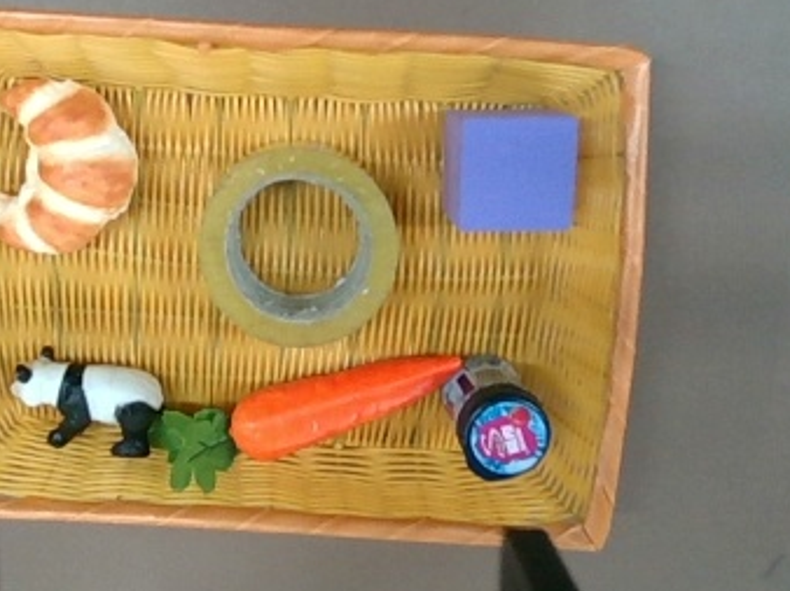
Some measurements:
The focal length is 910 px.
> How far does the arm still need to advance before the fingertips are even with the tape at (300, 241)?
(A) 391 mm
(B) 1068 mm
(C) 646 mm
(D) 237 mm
(A)
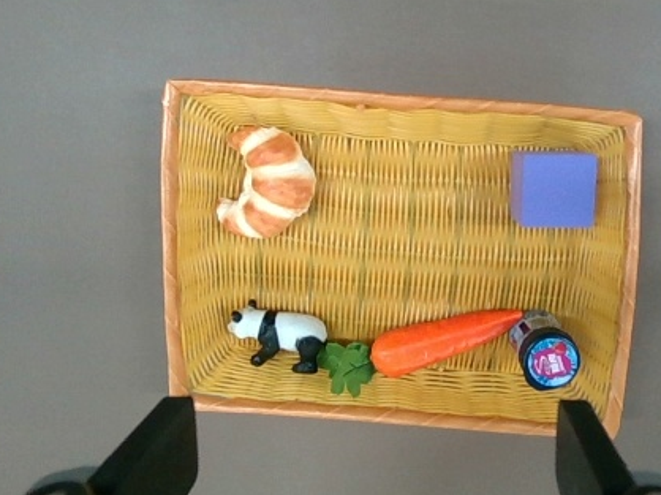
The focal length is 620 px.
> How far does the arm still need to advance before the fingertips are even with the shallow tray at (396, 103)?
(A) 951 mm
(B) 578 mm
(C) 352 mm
(C)
